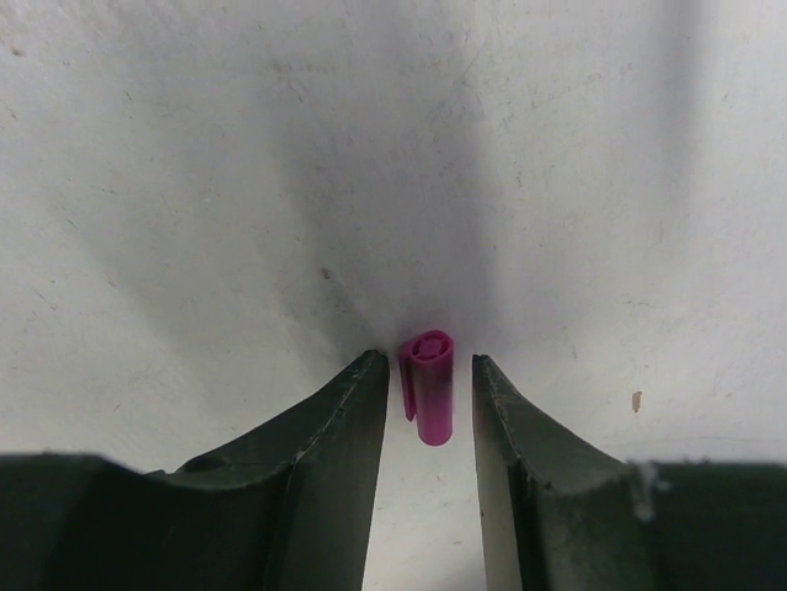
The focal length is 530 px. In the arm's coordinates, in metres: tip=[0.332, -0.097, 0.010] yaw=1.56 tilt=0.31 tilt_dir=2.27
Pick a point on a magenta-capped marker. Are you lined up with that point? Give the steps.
Magenta-capped marker: pixel (426, 353)
Spot straight below the gripper: (425, 362)
Gap right in the image ~ 0.000 m
Gap up in the image ~ 0.007 m
Image right, in the arm's axes = (cos(yaw), sin(yaw)) = (cos(1.56), sin(1.56)) = (0.011, 1.000)
Image up, in the arm's axes = (-sin(yaw), cos(yaw)) = (-1.000, 0.011)
Move = gap right * image right + gap up * image up = 0.000 * (0.011, 1.000) + 0.007 * (-1.000, 0.011) = (-0.007, 0.000) m
Goal = tip + move = (0.332, -0.097) + (-0.007, 0.000) = (0.325, -0.097) m
Distance to move = sqrt((-0.007)**2 + 0.000**2) = 0.007 m
Lined up (within 0.02 m)? 0.007 < 0.02, so yes
